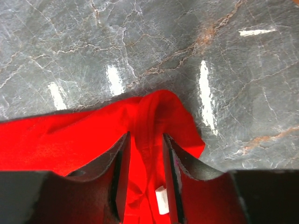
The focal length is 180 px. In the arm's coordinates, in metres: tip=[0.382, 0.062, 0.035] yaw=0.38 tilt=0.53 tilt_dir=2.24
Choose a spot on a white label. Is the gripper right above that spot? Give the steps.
White label: pixel (160, 200)
Where the gripper would land: (147, 135)
Error right in the picture ≈ 0.012 m
Error up in the picture ≈ -0.075 m
Picture right, in the arm's axes = (cos(yaw), sin(yaw)) = (cos(0.38), sin(0.38)) = (0.929, 0.371)
Picture up, in the arm's axes = (-sin(yaw), cos(yaw)) = (-0.371, 0.929)
Move = error right * picture right + error up * picture up = 0.012 * (0.929, 0.371) + (-0.075) * (-0.371, 0.929) = (0.039, -0.065) m
Target = tip + move = (0.382, 0.062) + (0.039, -0.065) = (0.421, -0.003) m
Length of the move = sqrt(0.039^2 + (-0.065)^2) = 0.076 m
Lined up (within 0.02 m)? 0.076 >= 0.02, so no
